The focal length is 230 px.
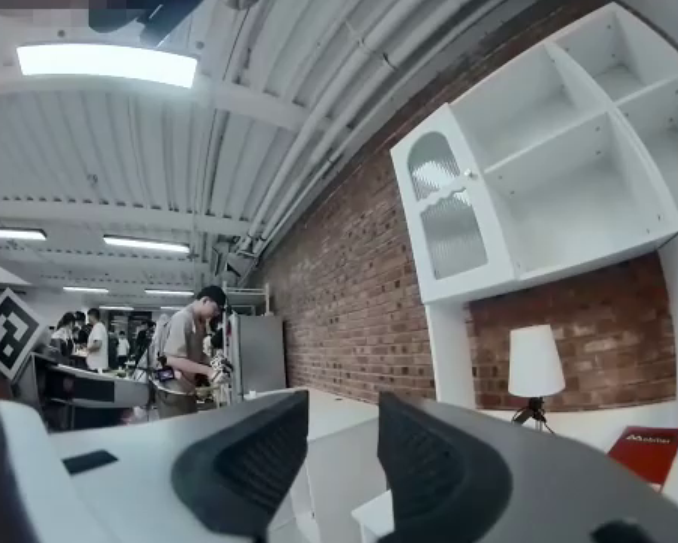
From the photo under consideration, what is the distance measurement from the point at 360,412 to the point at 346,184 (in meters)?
1.662

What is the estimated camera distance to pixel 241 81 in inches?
53.70

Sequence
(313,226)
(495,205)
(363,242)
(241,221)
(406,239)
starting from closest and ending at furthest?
(495,205)
(406,239)
(363,242)
(313,226)
(241,221)

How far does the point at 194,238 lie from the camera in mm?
3130

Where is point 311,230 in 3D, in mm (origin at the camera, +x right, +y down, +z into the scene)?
(-274, -412, 2275)

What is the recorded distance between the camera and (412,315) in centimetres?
114.4

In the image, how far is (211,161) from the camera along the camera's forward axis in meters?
2.066

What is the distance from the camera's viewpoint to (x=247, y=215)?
3.162 m

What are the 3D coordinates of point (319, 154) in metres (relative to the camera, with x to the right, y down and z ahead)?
(-0.153, -0.910, 1.657)

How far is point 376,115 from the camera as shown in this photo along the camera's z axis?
1.369m

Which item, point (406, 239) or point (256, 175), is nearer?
point (406, 239)

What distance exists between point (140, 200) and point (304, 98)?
2446 mm

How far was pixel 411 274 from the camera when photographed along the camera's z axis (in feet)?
3.866

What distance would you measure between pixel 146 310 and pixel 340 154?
580.8 cm

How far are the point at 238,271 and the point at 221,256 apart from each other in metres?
0.386

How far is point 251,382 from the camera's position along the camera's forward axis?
7.244 feet

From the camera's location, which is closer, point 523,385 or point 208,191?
point 523,385

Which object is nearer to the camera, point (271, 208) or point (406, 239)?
point (406, 239)

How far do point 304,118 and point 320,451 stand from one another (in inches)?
88.02

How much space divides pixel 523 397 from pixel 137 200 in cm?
397.4

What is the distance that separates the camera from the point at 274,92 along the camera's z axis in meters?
1.512

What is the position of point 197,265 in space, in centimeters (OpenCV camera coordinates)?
(-277.3, -13.6, 406.4)

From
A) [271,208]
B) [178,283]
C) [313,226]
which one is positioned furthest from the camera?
[178,283]
